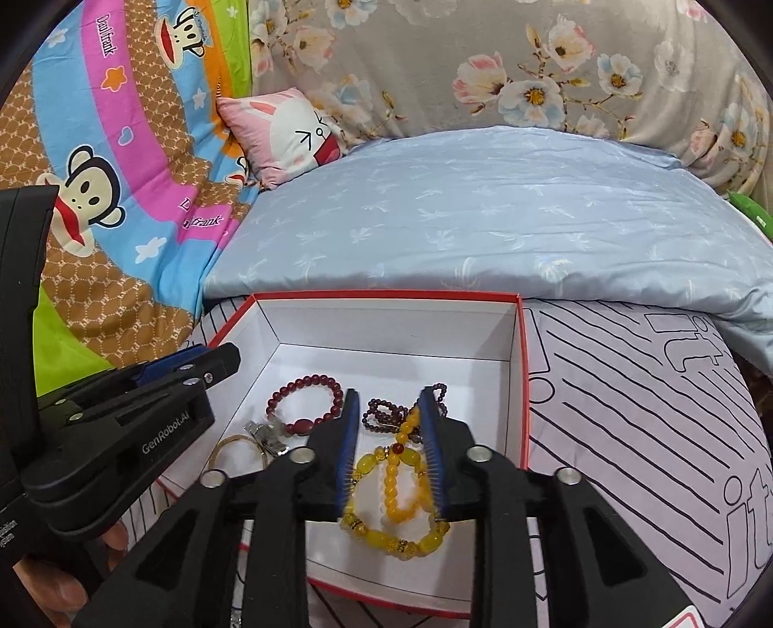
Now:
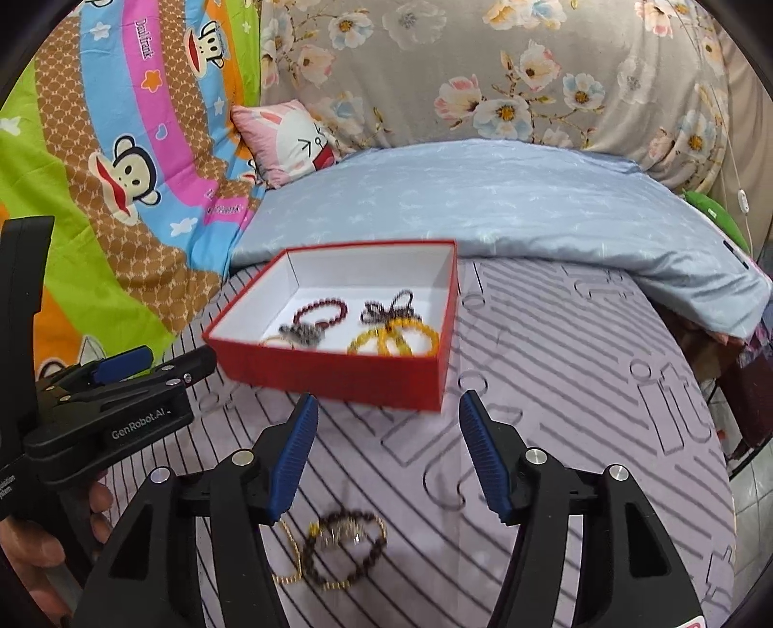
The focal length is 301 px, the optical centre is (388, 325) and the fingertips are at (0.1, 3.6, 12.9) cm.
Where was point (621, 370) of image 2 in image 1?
[715, 497]
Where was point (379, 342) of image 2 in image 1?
[388, 475]
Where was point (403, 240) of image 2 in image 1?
[433, 290]
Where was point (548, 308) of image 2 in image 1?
[638, 399]
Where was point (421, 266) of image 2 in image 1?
[460, 329]
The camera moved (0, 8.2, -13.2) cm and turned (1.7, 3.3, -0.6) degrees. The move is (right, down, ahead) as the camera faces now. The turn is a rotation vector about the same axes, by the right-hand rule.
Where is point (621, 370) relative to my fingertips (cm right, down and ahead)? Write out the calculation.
In image 1: (715, 497)
Lens distortion: too large to triangulate
Depth ≈ 21.9 cm
Right of the camera ≈ 22.2 cm
Down from the camera ≈ 4.3 cm
Offset = (right, down, depth) - fingertips = (22.2, 4.3, 21.9) - (0.1, 3.6, 12.9) = (22.1, 0.7, 9.0) cm
Would closing now pinch that exact spot? no
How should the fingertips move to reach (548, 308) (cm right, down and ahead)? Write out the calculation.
In image 1: (638, 399)
Lens distortion: too large to triangulate
Depth ≈ 30.3 cm
Right of the camera ≈ 18.0 cm
Down from the camera ≈ -1.9 cm
Offset = (right, down, depth) - fingertips = (18.0, -1.9, 30.3) - (0.1, 3.6, 12.9) = (17.9, -5.5, 17.4) cm
Would closing now pinch that exact spot? no
